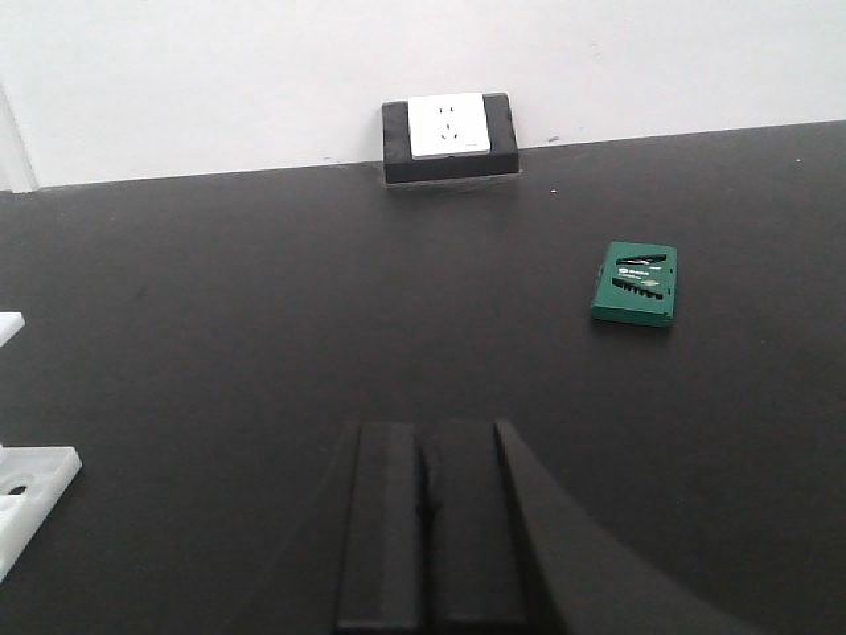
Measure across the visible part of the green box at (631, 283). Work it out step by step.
Actual size ≈ 5.3 cm
Opposite edges: (597, 280), (676, 287)
Size in the image = sqrt((676 - 597)^2 + (287 - 280)^2) = 79 px
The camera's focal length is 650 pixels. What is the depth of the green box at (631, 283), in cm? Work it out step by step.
Distance = focal length * actual size / size in the image = 650 * 5.3 / 79 = 43.6 cm
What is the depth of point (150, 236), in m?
0.64
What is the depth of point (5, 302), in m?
0.54
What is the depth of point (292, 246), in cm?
59.4
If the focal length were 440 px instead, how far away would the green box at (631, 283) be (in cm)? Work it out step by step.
Distance = focal length * actual size / size in the image = 440 * 5.3 / 79 = 29.5 cm
